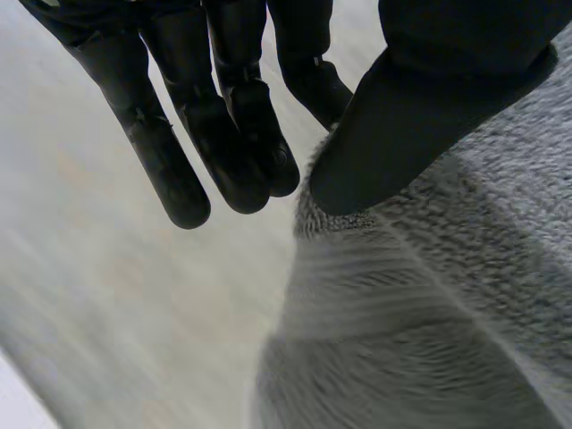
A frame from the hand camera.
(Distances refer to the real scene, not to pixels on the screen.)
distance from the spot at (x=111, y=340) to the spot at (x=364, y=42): 0.641 m
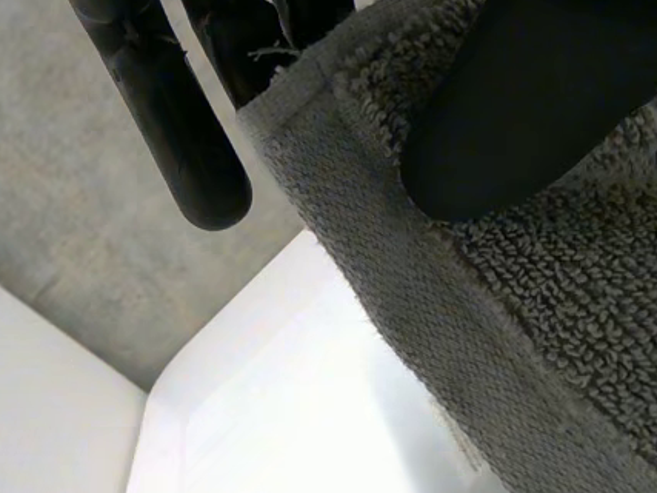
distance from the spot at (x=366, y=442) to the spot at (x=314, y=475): 0.038 m
